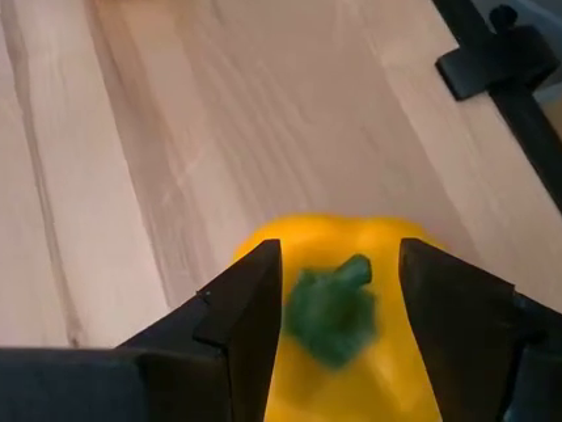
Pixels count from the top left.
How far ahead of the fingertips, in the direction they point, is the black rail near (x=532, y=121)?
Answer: 4.5 in.
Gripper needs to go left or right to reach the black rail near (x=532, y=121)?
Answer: Right, that's it.
